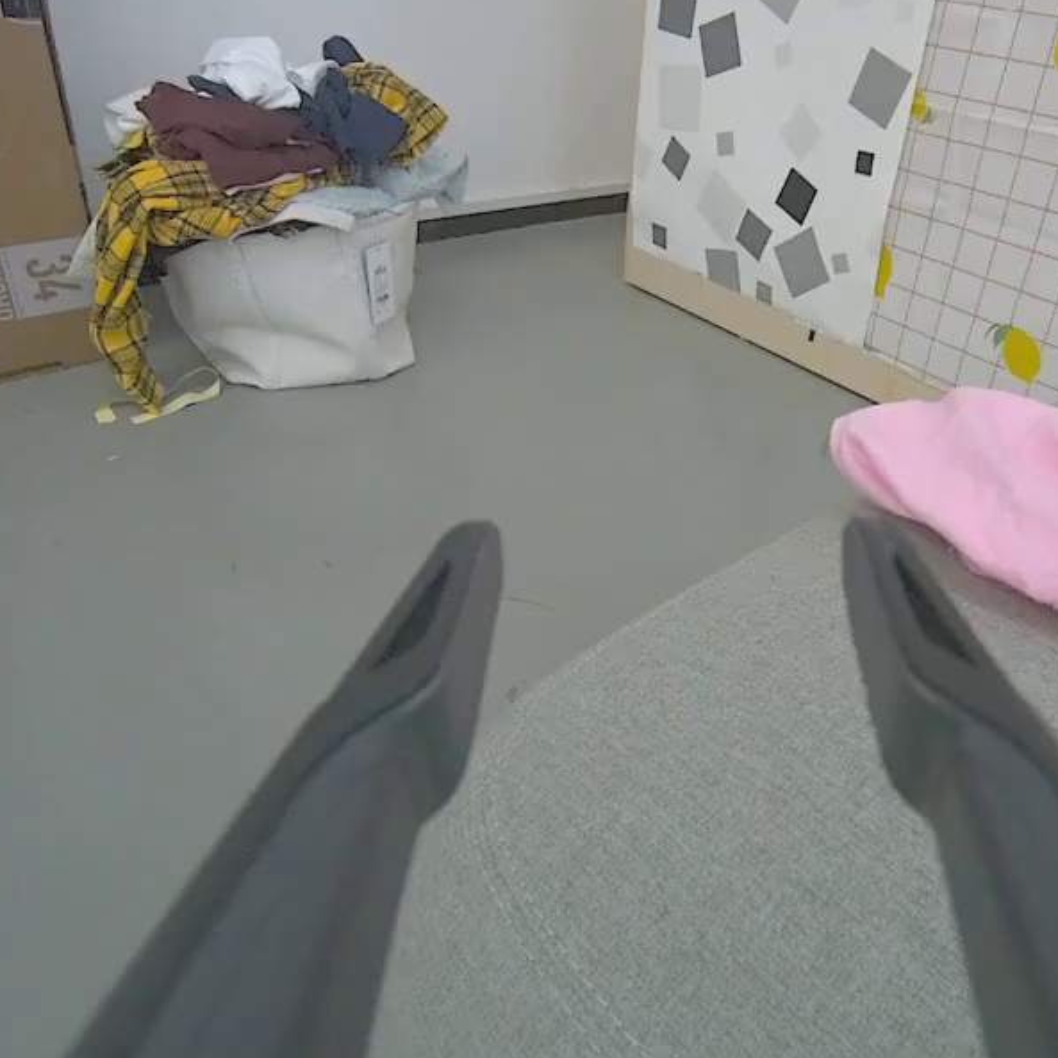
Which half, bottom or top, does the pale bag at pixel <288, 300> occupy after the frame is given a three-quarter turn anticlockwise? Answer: top
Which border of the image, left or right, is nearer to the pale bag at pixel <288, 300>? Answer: left
